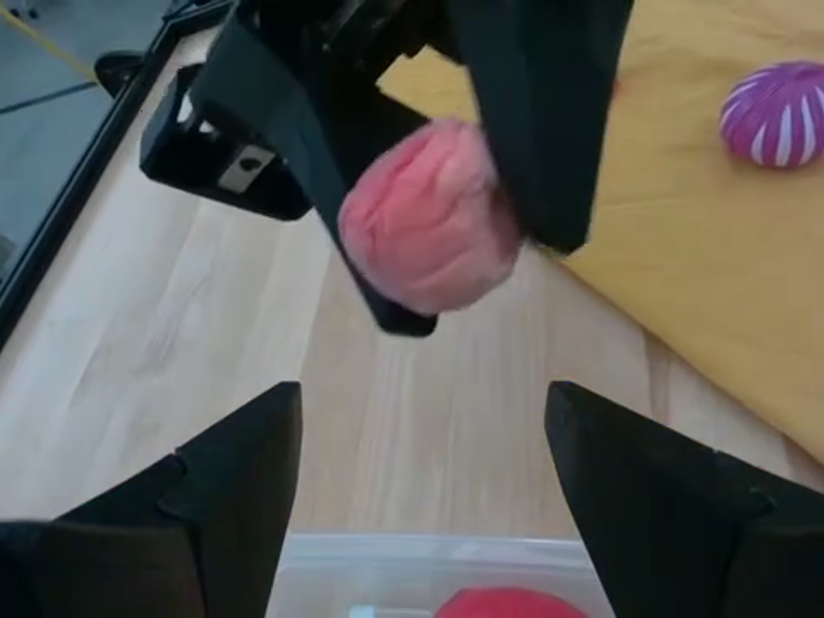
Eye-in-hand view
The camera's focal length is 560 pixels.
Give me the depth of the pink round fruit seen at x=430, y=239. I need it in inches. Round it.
3
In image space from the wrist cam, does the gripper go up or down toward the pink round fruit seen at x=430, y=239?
up
